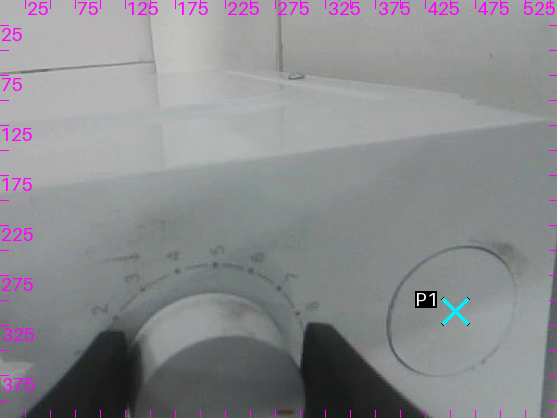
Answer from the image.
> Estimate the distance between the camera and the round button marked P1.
Around 13.9 centimetres
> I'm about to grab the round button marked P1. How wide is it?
Around 3.5 centimetres
